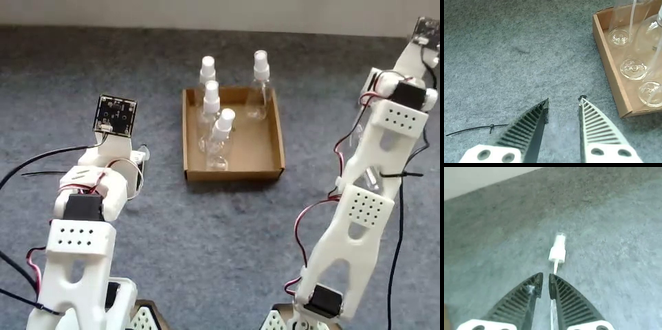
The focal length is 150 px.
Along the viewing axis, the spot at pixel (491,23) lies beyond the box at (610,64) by 12 cm.
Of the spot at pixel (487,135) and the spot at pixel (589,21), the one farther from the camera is the spot at pixel (589,21).
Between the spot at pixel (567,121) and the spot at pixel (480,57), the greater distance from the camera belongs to the spot at pixel (480,57).
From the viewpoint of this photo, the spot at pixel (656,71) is 22 cm away.
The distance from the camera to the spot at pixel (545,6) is 31 cm.
